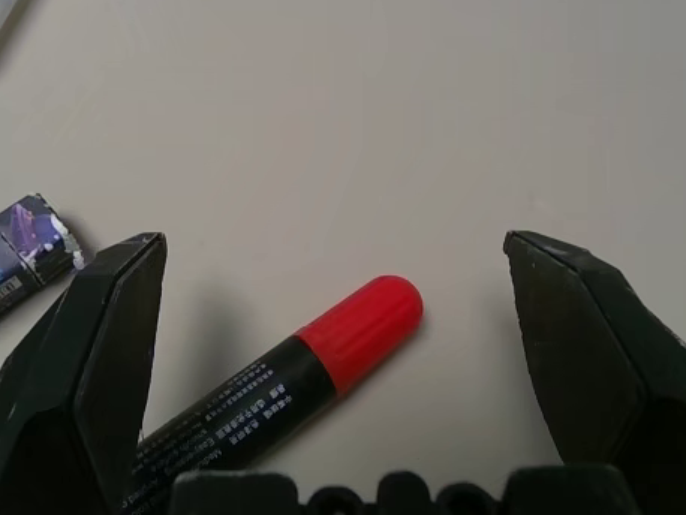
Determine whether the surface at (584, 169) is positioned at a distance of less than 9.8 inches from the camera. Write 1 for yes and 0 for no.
1

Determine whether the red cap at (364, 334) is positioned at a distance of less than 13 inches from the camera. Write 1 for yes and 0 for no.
1

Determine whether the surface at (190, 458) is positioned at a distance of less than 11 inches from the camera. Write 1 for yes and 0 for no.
1

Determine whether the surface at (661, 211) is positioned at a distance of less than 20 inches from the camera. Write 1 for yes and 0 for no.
1

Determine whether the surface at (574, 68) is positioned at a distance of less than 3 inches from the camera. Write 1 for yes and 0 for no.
0

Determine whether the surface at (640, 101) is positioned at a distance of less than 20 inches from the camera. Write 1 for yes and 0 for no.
1

